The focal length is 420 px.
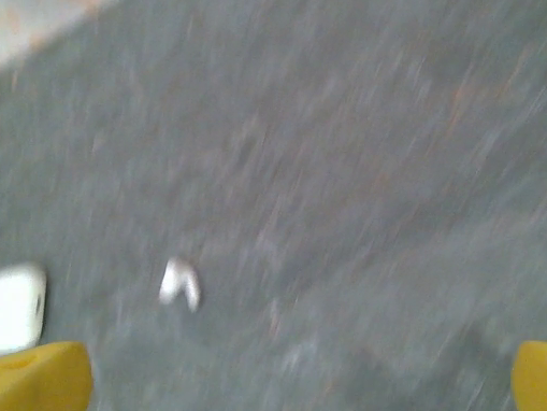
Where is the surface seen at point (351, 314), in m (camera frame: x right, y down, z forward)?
(0.045, 0.062, 0.238)

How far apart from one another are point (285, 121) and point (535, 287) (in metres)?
0.18

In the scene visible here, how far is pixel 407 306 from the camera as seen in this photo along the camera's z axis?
0.745ft

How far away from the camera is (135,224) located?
31.9cm

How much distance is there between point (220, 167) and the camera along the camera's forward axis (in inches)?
11.99

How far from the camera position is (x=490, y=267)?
0.22 meters

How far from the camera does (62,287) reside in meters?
0.33

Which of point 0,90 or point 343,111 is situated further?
point 0,90

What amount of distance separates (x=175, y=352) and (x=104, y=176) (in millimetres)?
156

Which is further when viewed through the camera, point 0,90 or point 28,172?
point 0,90

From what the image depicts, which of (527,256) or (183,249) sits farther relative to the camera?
(183,249)

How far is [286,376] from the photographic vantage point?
0.24m

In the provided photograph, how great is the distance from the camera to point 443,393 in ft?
0.68

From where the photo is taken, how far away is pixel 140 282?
0.987 ft

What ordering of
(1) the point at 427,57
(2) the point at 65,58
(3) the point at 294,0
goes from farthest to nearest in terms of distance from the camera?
(2) the point at 65,58 > (3) the point at 294,0 > (1) the point at 427,57

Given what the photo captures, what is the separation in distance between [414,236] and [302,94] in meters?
0.13

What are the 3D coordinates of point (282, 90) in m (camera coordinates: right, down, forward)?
(0.006, -0.083, 0.305)

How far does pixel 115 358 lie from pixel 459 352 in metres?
0.22

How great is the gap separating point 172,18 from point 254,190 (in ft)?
0.64

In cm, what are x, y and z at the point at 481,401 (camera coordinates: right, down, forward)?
(10.3, 9.7, 20.0)

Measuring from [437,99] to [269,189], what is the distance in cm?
12.3

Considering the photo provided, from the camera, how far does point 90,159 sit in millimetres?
358

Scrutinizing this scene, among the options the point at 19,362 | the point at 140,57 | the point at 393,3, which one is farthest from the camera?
the point at 140,57
